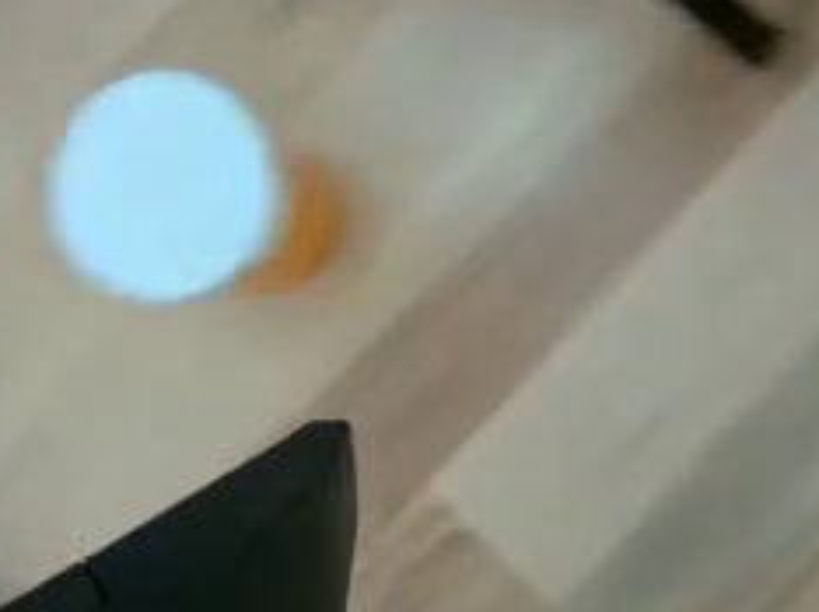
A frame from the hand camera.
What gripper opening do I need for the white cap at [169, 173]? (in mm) 48
